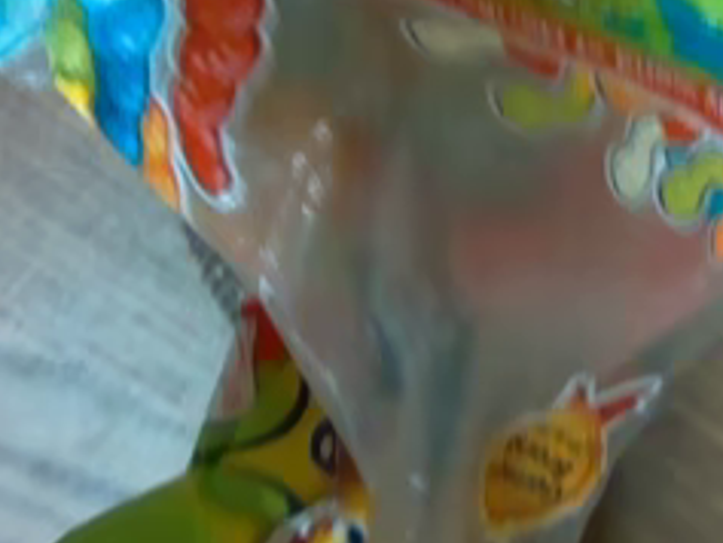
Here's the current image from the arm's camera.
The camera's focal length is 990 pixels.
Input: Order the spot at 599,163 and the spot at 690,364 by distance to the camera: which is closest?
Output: The spot at 599,163.
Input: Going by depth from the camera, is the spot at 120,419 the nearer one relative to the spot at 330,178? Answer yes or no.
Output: No.
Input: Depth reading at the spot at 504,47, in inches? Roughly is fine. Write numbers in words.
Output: Four inches.
